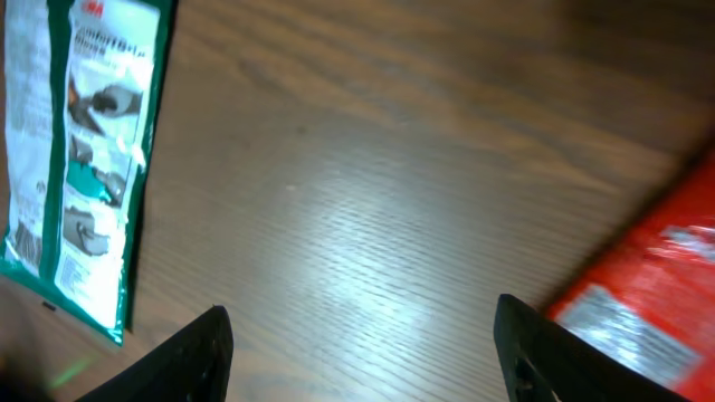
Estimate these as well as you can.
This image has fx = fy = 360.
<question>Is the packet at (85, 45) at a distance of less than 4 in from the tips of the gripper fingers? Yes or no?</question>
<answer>no</answer>
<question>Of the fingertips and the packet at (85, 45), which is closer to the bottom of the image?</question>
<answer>the fingertips</answer>
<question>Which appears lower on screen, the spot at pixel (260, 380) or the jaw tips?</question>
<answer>the spot at pixel (260, 380)</answer>
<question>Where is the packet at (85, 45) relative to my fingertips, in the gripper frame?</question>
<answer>6.6 in left, 2.6 in up, 6.6 in forward</answer>
